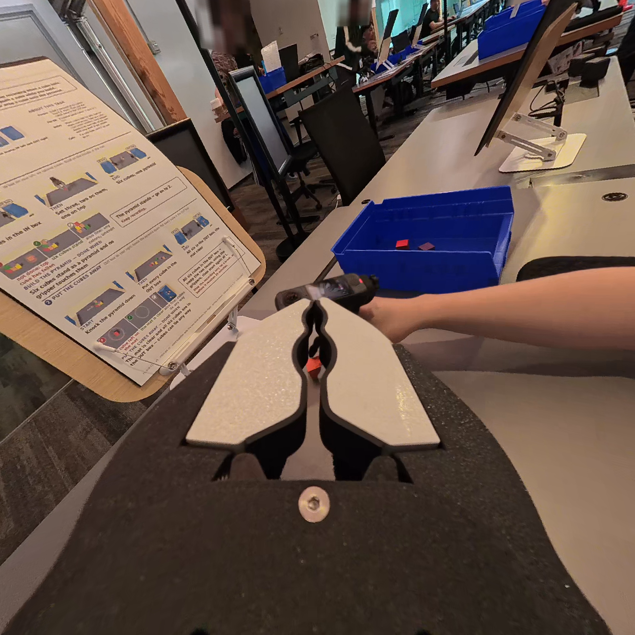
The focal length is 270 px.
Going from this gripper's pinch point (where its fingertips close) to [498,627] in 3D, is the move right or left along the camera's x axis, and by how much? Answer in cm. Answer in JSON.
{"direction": "right", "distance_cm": 2.6}

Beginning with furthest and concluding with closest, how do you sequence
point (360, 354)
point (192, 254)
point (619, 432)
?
point (192, 254) → point (619, 432) → point (360, 354)

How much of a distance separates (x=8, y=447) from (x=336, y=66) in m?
4.312

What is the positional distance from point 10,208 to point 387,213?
63.6 cm

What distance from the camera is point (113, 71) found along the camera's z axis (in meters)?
3.313

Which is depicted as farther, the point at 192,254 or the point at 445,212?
the point at 445,212

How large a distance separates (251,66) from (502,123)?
2.716 feet

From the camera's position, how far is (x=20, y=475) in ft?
5.288

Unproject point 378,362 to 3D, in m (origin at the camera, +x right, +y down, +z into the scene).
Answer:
(0.020, 0.015, 0.088)

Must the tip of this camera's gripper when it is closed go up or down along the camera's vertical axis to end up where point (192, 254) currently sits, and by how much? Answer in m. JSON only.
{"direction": "up", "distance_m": 0.095}

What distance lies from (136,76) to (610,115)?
314.7cm

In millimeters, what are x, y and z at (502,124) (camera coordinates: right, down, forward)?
(497, -518, 716)

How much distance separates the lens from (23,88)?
367 mm

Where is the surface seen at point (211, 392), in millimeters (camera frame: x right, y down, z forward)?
(-30, 21, 76)

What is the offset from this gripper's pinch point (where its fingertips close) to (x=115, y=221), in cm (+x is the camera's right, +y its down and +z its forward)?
(-28.4, -12.8, 23.1)

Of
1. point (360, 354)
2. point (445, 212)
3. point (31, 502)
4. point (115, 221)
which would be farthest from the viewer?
point (31, 502)

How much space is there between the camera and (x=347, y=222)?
84.4 cm

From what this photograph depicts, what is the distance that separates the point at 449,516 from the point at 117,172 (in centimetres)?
52.7

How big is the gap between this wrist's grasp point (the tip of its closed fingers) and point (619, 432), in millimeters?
365

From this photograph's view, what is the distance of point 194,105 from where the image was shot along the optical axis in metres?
4.199

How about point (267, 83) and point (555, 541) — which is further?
point (267, 83)

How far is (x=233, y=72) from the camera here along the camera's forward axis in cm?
78.8

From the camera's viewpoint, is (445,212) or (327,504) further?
(445,212)

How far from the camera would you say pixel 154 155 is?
42.3 centimetres

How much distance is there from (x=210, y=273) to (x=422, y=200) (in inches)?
18.39

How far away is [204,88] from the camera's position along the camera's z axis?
4310 millimetres

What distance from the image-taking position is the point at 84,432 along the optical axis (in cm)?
167.5
